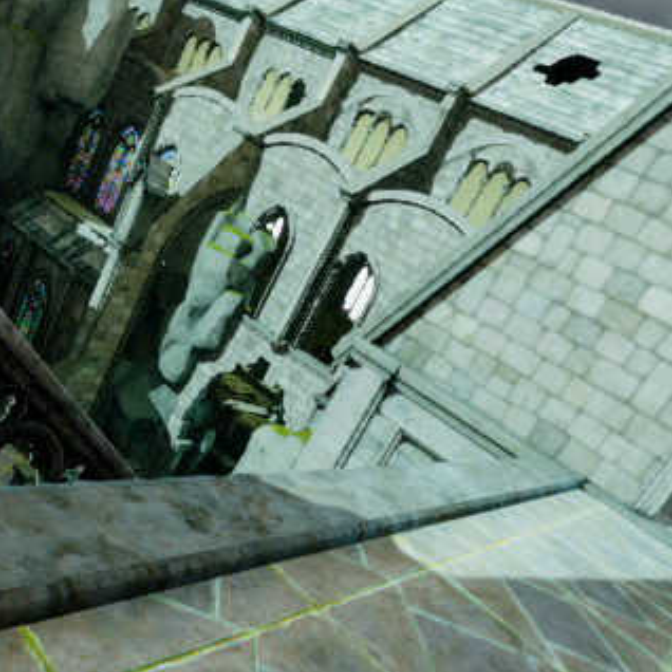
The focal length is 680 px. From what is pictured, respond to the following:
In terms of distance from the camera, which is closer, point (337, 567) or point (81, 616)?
point (81, 616)

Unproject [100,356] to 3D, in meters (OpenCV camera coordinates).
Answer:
(-10.02, 0.99, 28.08)

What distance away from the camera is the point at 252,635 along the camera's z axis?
2175 mm

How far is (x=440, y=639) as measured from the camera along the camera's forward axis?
9.30 feet

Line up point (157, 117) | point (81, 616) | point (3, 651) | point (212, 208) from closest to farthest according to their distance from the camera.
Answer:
point (3, 651), point (81, 616), point (212, 208), point (157, 117)

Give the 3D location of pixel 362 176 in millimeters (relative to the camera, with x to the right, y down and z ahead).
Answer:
(840, -5684, 26959)

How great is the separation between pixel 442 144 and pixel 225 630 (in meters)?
28.7

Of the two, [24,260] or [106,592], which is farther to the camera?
[24,260]

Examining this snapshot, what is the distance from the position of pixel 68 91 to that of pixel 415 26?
15.6m

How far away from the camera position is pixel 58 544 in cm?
197

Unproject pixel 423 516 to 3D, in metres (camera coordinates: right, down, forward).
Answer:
(0.52, 1.11, 4.02)

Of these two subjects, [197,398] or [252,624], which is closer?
[252,624]

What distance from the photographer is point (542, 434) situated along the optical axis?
345 inches

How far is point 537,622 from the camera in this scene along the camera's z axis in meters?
3.58

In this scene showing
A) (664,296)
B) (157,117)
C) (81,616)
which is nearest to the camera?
(81,616)

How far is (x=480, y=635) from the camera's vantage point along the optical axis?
10.1 ft

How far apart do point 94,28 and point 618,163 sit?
27.2 meters

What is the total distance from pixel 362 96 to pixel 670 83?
964 inches

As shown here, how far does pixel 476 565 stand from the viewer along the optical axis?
392 centimetres

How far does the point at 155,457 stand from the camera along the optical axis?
30.9 metres

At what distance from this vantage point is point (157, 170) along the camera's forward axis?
26494mm

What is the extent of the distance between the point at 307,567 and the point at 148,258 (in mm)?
26378

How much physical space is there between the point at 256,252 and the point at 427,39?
12184mm
